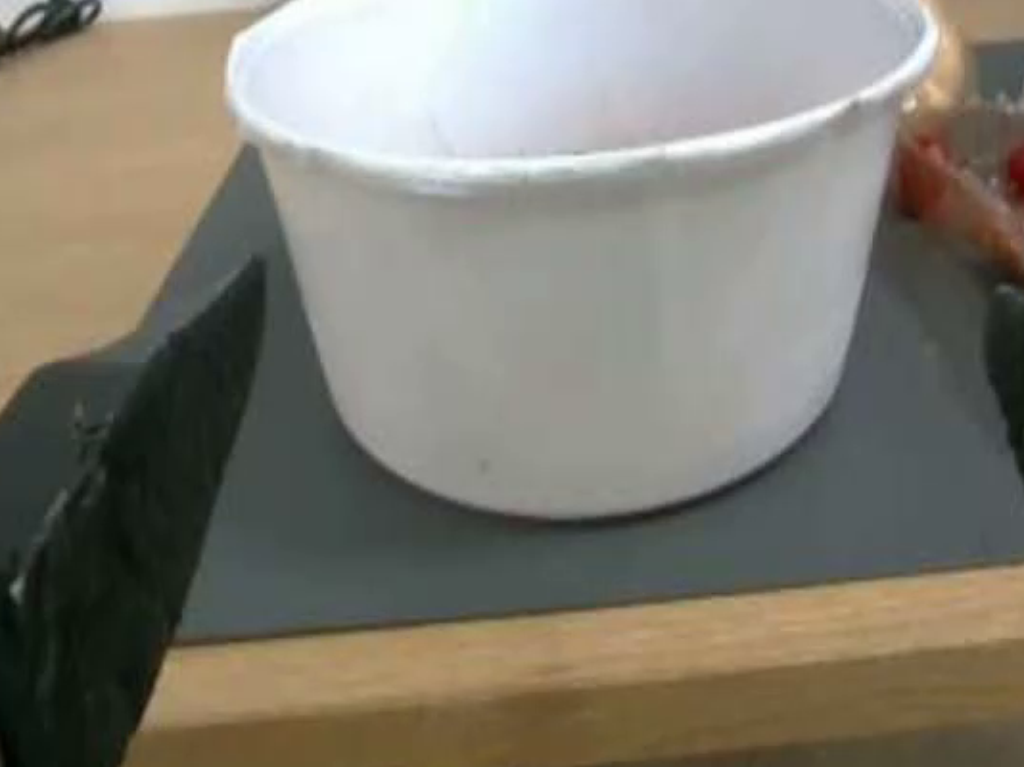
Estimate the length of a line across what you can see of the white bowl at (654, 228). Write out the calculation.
Actual size ~ 17.2 cm
Edges: (284, 228), (873, 228)
Size in pixels = 873 - 284 = 589 px
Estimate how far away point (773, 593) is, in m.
0.258
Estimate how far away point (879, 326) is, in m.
0.353
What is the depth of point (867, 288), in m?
0.376
